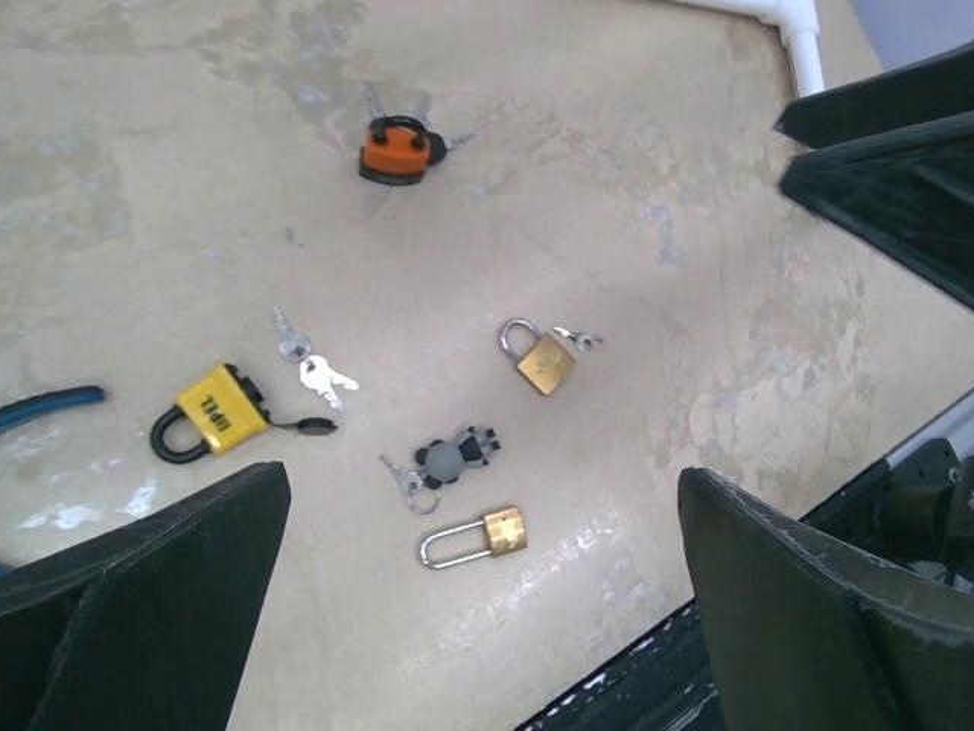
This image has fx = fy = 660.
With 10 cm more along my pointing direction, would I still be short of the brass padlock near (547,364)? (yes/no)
Yes.

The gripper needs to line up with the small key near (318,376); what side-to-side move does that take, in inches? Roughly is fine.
5 in to the left.

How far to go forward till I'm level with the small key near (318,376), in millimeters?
Roughly 207 mm.

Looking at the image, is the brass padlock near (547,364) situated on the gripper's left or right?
Right.

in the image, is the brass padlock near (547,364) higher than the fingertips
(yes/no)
Yes.

